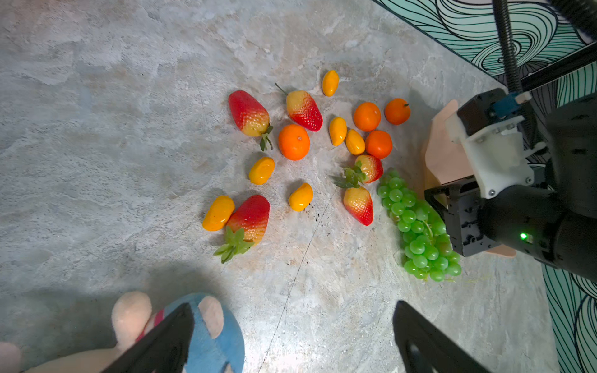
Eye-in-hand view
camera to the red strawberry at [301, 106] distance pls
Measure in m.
roughly 0.276 meters

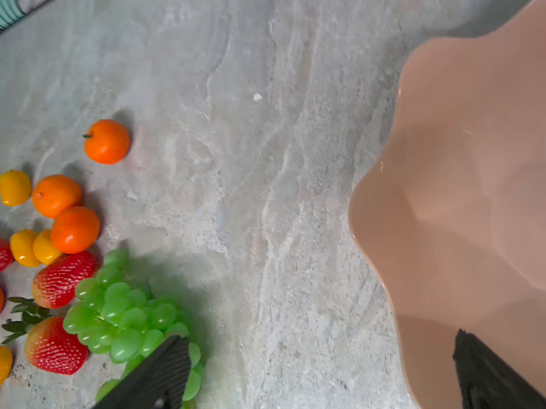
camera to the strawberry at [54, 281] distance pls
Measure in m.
roughly 0.279 meters

